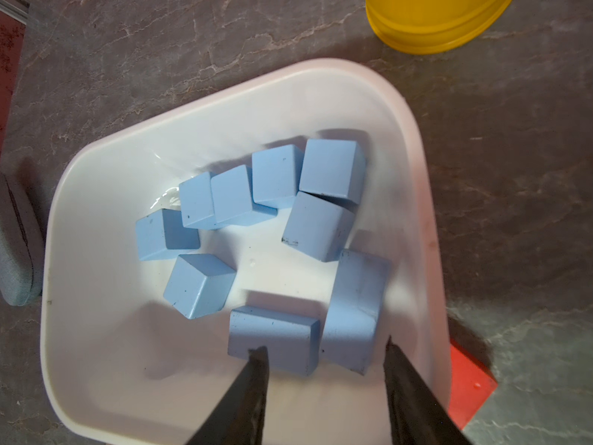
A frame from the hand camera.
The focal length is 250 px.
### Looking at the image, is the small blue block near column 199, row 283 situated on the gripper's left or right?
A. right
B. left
B

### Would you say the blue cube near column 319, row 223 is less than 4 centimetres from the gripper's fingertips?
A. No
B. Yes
A

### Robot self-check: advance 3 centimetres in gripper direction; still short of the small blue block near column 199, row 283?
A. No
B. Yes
B

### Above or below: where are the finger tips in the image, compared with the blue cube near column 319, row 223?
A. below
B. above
A

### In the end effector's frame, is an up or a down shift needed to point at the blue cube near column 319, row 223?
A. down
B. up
B

